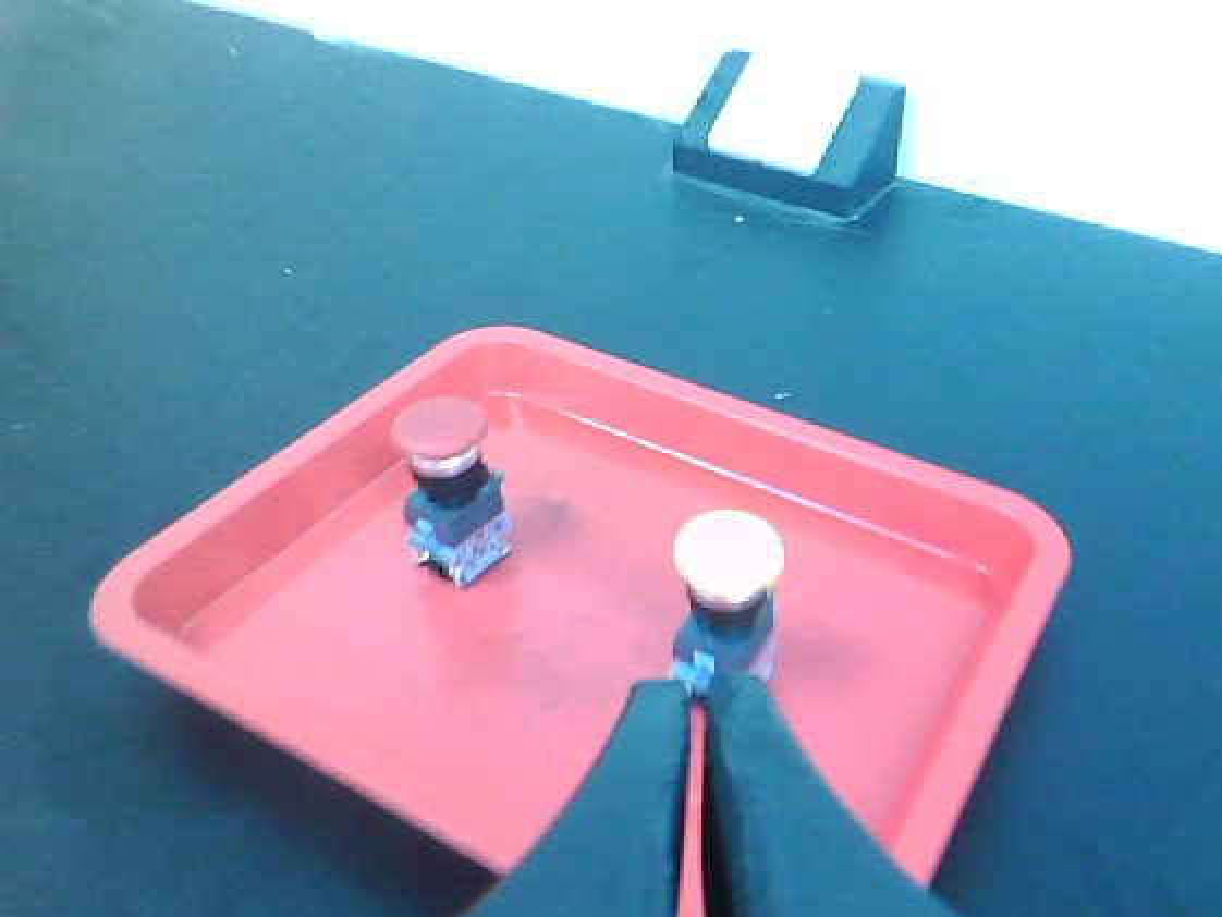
What's the camera's distance to the red cap located at column 443, row 425?
A: 406.5 cm B: 43.1 cm C: 192.3 cm D: 91.0 cm
=> B: 43.1 cm
What's the camera's distance to the red tray located at column 462, row 706?
A: 41.7 cm B: 223.1 cm C: 127.6 cm D: 73.0 cm
=> A: 41.7 cm
What width must the gripper clear to close on the red cap located at column 443, row 425?
A: 3.7 cm B: 5.2 cm
=> A: 3.7 cm
